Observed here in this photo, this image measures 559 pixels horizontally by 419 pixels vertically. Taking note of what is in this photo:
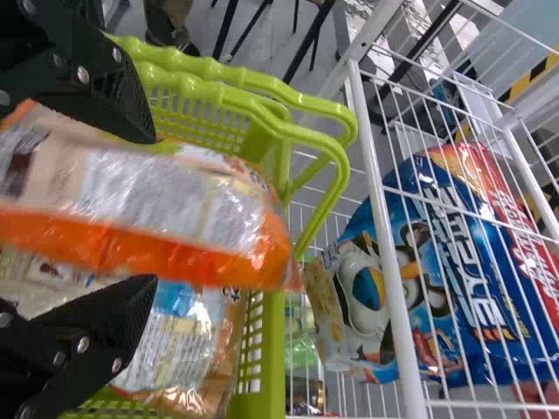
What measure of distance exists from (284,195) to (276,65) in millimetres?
1792

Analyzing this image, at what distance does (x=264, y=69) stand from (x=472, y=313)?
181.2cm

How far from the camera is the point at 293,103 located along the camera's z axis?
0.681 feet

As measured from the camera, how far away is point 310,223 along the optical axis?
25.1 centimetres

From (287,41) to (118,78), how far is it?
2.238m

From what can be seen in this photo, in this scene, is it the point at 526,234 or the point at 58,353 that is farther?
the point at 526,234

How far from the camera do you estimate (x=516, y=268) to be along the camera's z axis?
1.174ft

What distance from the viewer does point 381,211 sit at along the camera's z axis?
0.270m

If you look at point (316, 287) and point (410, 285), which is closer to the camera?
point (410, 285)

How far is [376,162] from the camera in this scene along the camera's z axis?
11.72 inches

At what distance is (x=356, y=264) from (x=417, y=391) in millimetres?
249

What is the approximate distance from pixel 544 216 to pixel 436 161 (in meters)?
0.135

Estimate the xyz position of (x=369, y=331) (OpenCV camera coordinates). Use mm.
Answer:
(104, 149, 411)

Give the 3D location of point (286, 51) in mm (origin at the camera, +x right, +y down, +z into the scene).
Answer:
(16, -945, 2065)

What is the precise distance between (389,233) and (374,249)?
0.188 m

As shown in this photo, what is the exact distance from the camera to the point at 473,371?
0.334 m

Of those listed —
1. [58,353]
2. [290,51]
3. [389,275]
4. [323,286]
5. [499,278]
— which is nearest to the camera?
[58,353]

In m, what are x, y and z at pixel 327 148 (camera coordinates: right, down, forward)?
(0.026, -0.035, 0.204)

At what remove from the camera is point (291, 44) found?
2.123 meters

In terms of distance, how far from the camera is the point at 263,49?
6.564 feet

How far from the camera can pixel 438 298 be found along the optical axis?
1.206ft

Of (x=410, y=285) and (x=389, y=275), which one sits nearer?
(x=389, y=275)

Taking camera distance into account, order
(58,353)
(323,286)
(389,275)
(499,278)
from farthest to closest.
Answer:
(323,286) → (499,278) → (389,275) → (58,353)
